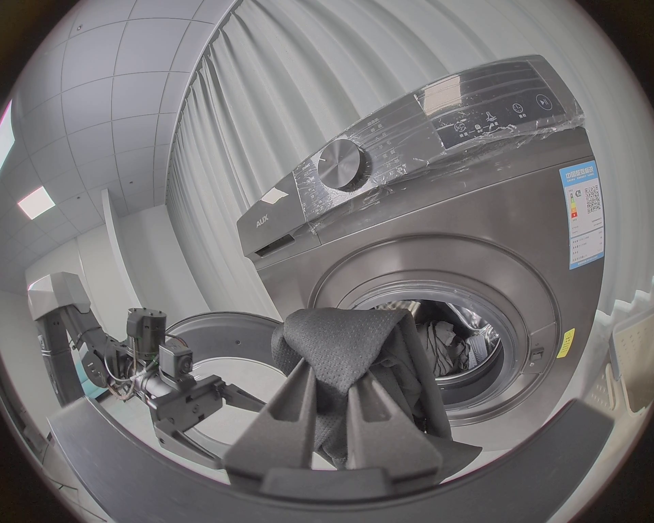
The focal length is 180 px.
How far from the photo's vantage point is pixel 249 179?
1061mm

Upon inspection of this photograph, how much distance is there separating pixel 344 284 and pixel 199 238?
2634 mm

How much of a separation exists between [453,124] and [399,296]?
21.4 centimetres

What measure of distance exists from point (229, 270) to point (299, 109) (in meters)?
1.70

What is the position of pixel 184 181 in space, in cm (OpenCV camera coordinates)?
(-202.4, -111.8, 192.8)

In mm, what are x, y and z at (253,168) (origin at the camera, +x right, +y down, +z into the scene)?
(-468, -584, 990)

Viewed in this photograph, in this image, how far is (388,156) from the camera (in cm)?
16.7

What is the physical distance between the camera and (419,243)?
7.70 inches

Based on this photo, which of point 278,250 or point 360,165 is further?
point 278,250

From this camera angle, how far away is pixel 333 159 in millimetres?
193

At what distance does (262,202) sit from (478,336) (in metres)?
0.71

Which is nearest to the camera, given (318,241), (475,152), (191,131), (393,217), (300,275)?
(475,152)

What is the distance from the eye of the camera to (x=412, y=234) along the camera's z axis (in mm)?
192

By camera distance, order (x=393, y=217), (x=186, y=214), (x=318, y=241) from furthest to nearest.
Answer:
1. (x=186, y=214)
2. (x=318, y=241)
3. (x=393, y=217)

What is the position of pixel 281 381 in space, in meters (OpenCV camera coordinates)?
(-0.095, 0.245, 0.311)

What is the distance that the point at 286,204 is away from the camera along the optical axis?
26.9cm

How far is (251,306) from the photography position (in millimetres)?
1801

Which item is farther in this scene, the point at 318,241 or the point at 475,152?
the point at 318,241

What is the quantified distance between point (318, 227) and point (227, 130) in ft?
4.52

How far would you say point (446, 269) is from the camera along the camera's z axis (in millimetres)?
192

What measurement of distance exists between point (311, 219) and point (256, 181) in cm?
102.5

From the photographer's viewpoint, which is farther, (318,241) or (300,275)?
(300,275)

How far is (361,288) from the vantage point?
27.0cm
